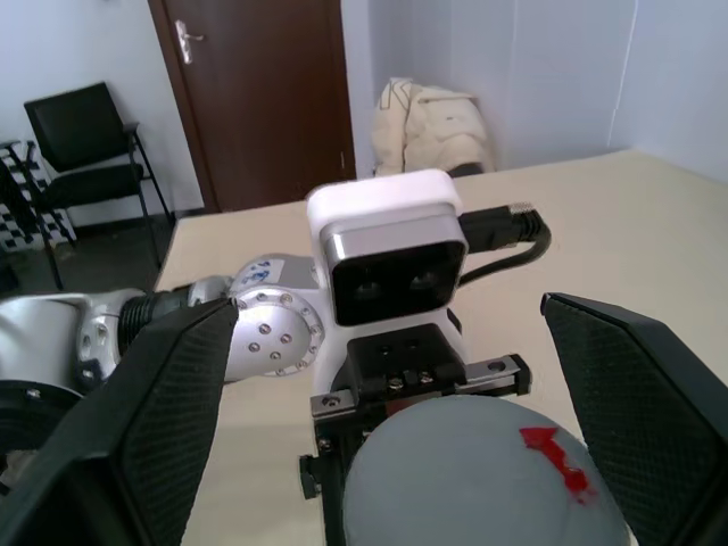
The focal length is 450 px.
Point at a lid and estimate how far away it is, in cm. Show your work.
Pixel: (479, 466)
Edges: (349, 470), (597, 470)
Size in pixels = 597 - 349 = 248 px
True size ≈ 4.7 cm
Depth = focal length * true size / size in pixels = 450 * 4.7 / 248 = 8.5 cm
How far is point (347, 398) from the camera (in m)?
0.154
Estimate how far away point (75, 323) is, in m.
0.239
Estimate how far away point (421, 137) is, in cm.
123.3
